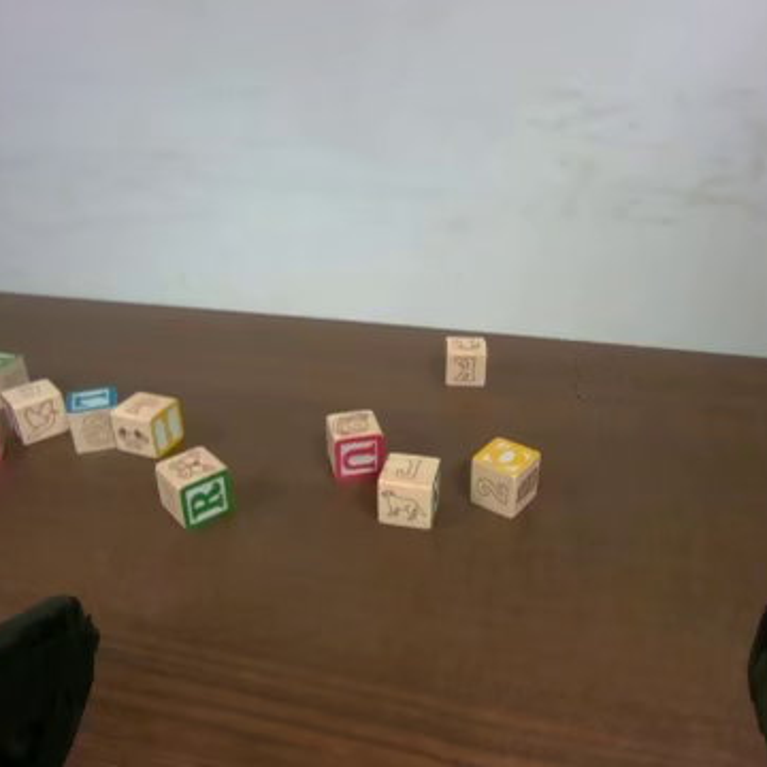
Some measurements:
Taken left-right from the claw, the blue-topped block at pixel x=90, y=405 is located 8.4in to the left.
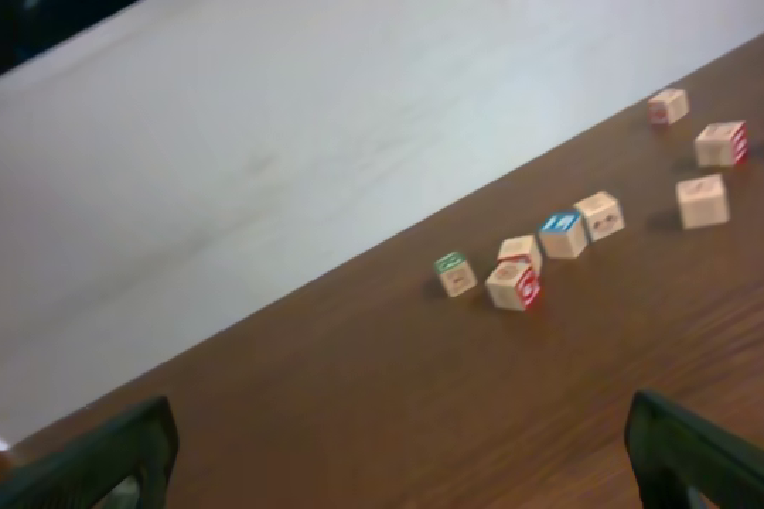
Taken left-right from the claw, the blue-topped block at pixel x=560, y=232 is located 5.5in to the right.
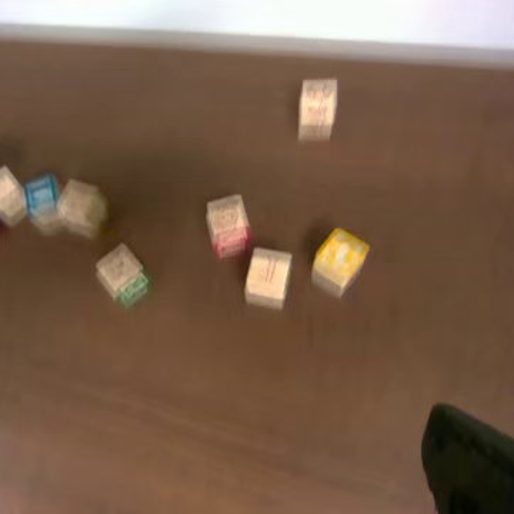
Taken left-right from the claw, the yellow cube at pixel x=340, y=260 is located 4.2in to the right.
